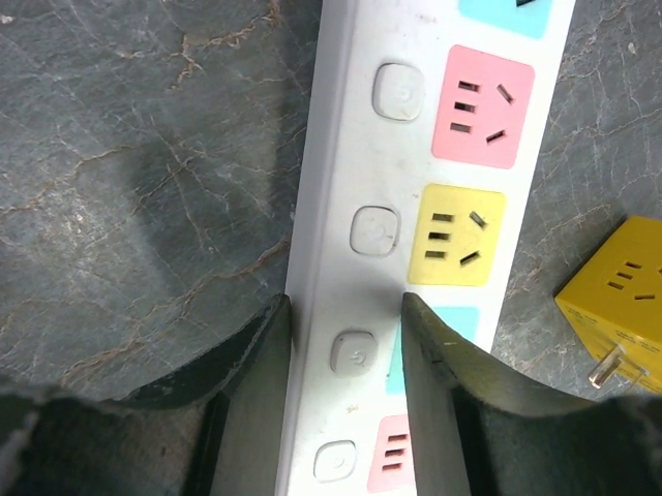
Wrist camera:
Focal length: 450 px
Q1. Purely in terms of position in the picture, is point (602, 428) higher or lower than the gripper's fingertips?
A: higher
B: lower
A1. B

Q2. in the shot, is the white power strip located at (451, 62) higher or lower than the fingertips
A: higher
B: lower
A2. A

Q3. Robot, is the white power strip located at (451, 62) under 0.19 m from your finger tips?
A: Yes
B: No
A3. A

